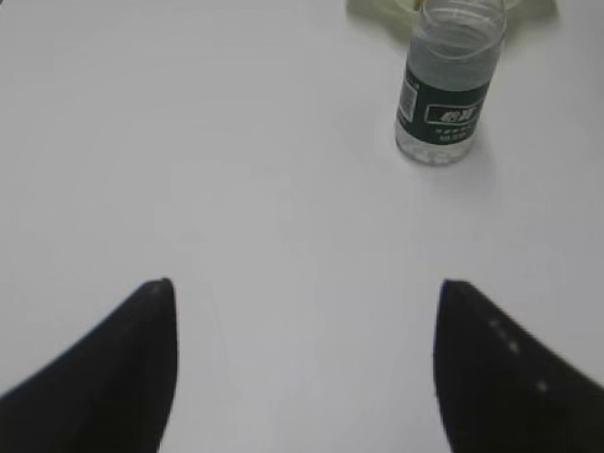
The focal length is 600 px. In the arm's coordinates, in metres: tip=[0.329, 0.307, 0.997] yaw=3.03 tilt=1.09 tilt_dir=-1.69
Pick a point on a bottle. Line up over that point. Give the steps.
Bottle: pixel (460, 22)
Going straight down, the gripper lands: below the image
Error right in the image ≈ 0.098 m
Error up in the image ≈ 0.248 m
Image right, in the arm's axes = (cos(yaw), sin(yaw)) = (cos(3.03), sin(3.03)) = (-0.994, 0.111)
Image up, in the arm's axes = (-sin(yaw), cos(yaw)) = (-0.111, -0.994)
Move = error right × image right + error up × image up = 0.098 × (-0.994, 0.111) + 0.248 × (-0.111, -0.994) = (-0.125, -0.236) m
New position = tip + move = (0.329, 0.307) + (-0.125, -0.236) = (0.204, 0.071) m
Distance to move = √((-0.125)² + (-0.236)²) = 0.267 m
Lined up before the move (within 0.02 m)? 0.267 ≥ 0.02, so no
